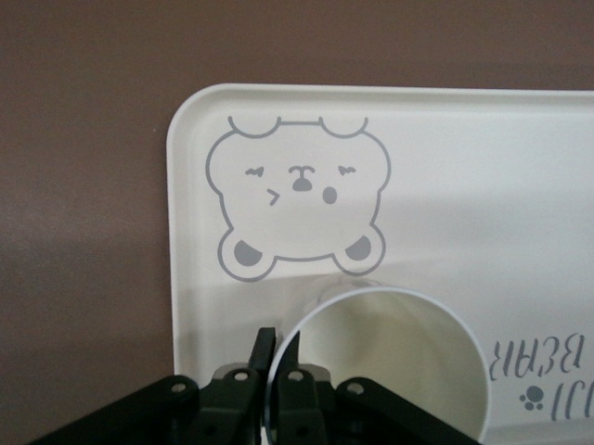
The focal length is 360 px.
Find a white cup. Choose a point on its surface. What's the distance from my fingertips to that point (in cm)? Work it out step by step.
Where the fingertips would meet: pixel (277, 362), depth: about 16.4 cm
White cup: pixel (393, 336), depth: about 19.4 cm
Forward = object depth - fingertip depth = 19.4 - 16.4 = 3.0 cm
Right of the fingertips: about 6.1 cm
Down from the fingertips: about -0.3 cm
Straight-line distance = sqrt(forward^2 + right^2 + down^2) = sqrt(3.0^2 + 6.1^2 + (-0.3)^2) = 6.8 cm
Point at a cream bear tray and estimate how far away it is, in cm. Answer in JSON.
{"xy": [452, 195], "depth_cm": 21.2}
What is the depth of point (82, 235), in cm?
18.8
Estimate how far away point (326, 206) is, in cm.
20.2
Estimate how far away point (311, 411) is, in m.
0.094
